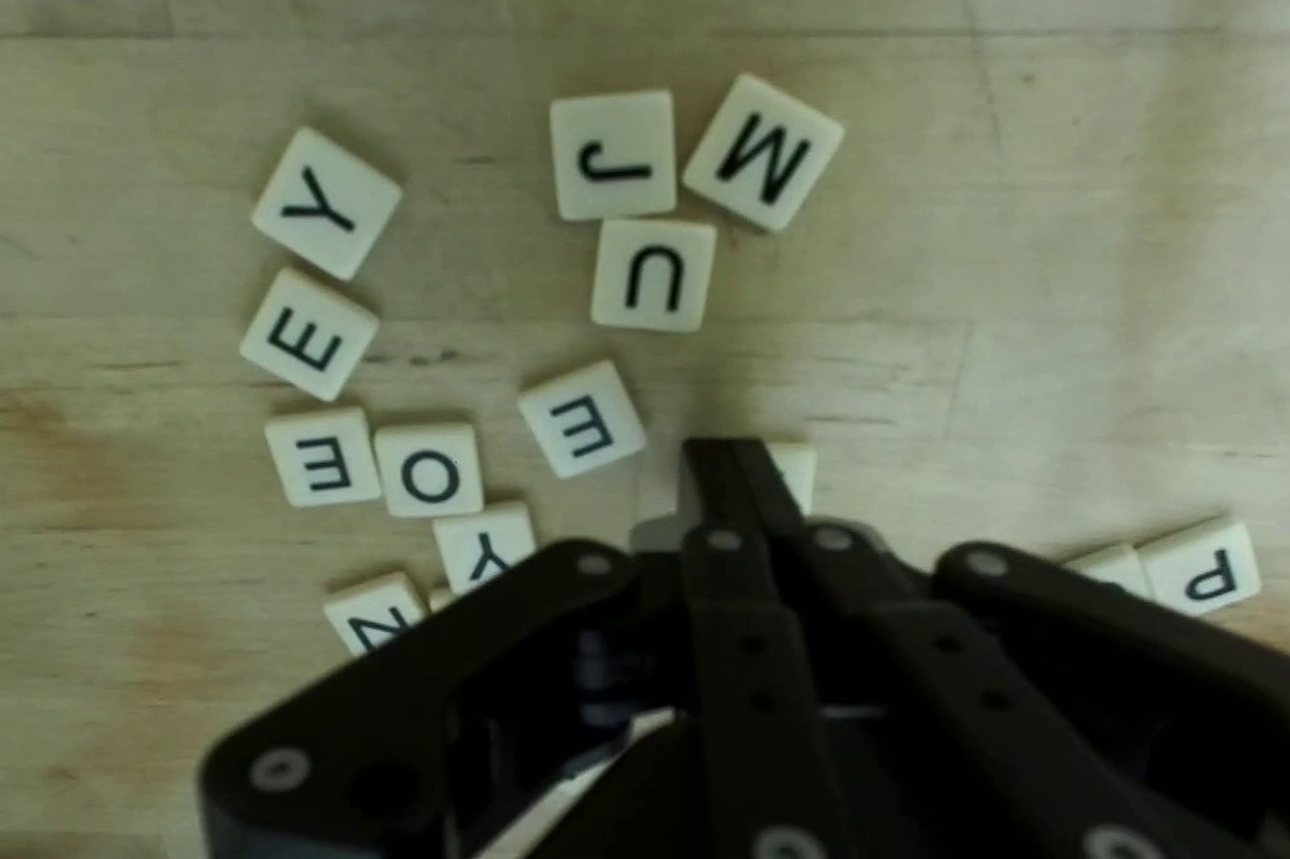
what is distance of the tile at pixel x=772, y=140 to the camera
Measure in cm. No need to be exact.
14
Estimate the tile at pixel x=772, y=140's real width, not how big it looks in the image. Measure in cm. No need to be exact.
2
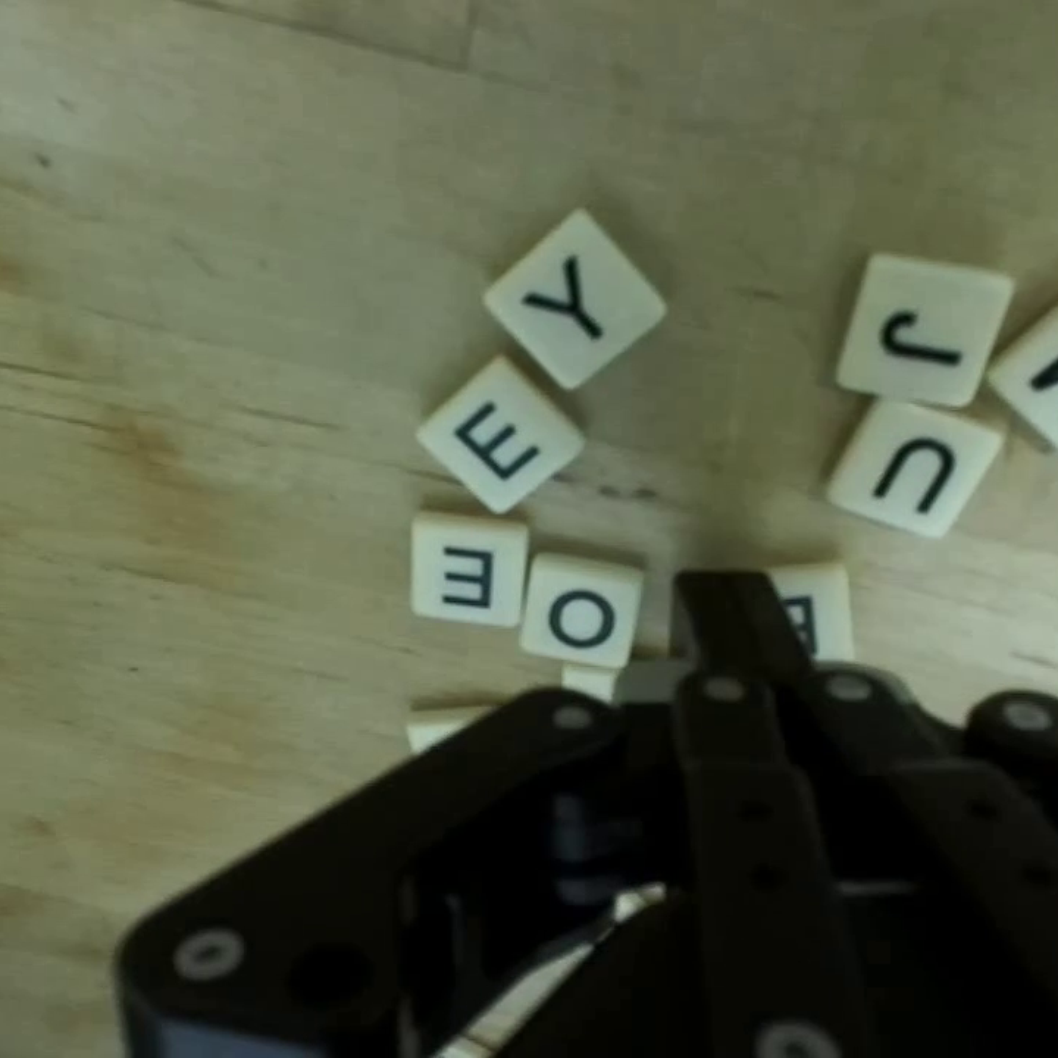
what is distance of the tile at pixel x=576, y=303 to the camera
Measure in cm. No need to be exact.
15
